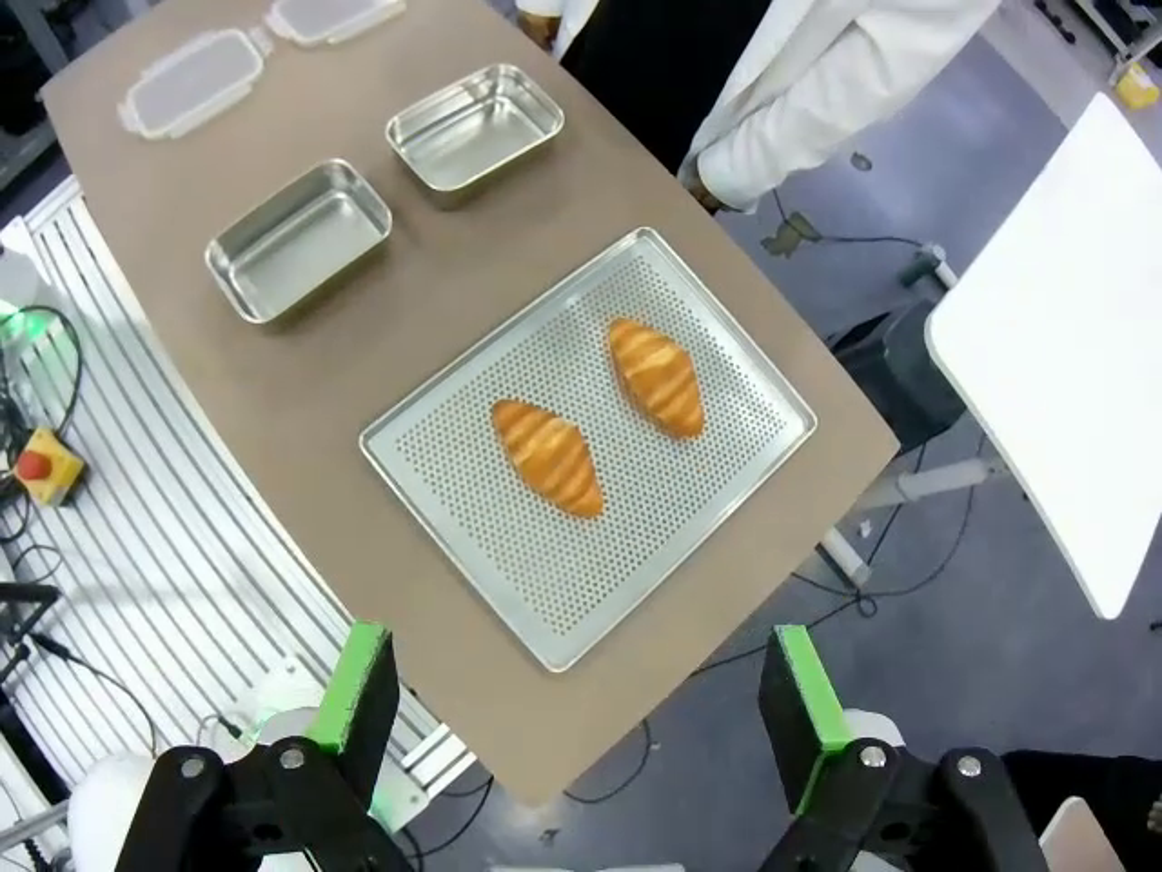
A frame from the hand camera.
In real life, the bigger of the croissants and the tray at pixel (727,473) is the tray.
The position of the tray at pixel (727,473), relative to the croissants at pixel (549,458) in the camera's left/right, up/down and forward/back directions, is 7.4 inches right, 0.7 inches down and 3.1 inches forward.
